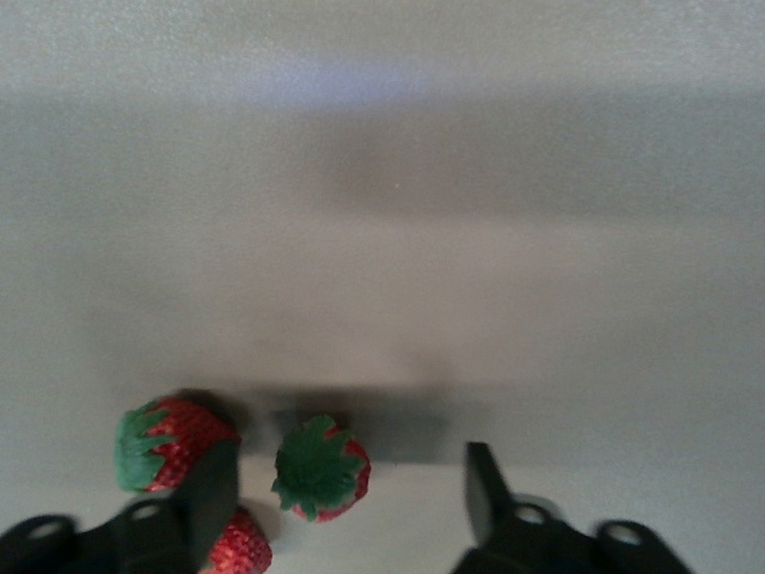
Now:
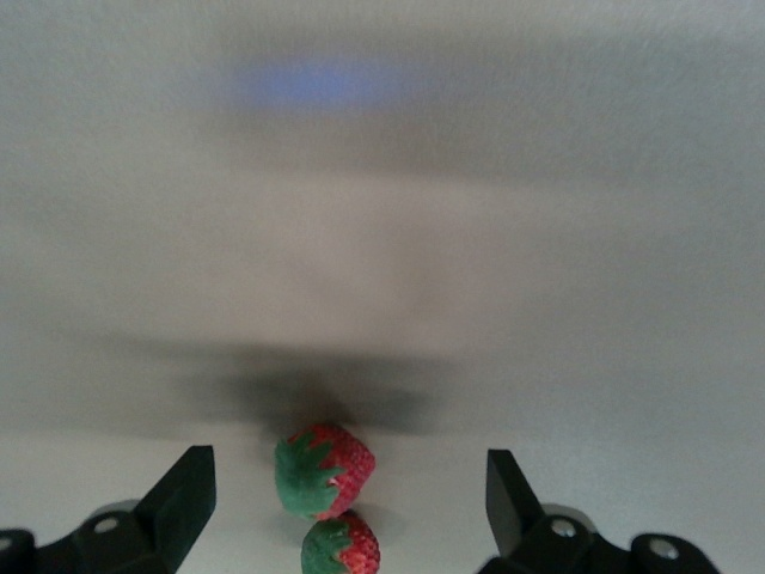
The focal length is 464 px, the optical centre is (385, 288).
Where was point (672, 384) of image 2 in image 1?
[564, 352]
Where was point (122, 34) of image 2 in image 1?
out of view
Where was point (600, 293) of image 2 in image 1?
[440, 239]
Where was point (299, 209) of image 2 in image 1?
[97, 162]
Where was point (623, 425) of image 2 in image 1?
[519, 406]
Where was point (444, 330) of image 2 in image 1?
[277, 291]
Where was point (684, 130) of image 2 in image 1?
[478, 34]
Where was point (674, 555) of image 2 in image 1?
on the gripper
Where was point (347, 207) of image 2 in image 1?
[142, 156]
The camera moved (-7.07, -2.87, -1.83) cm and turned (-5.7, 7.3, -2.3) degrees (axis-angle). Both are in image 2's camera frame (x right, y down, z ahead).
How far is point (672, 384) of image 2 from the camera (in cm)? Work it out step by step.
Same point in image 1: (564, 352)
Lens distortion: small
With the camera's turn undone = (564, 352) rotated by (5.7, -7.3, 2.3) degrees = (496, 309)
Parallax in x = 496 - 672 = -176 px
Pixels from centre = 496 - 385 = 111 px
Depth = (focal length × move right - pixels from centre × move ahead) / parallax = (464 × (-7.07) - 111 × (-1.83)) / (-176) = (-3280.48 - (-203.13)) / (-176) = -3077.35 / (-176) = 17.5 cm
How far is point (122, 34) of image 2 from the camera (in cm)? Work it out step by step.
Same point in image 1: out of view, so can't triangulate
Depth ≈ 10.9 cm
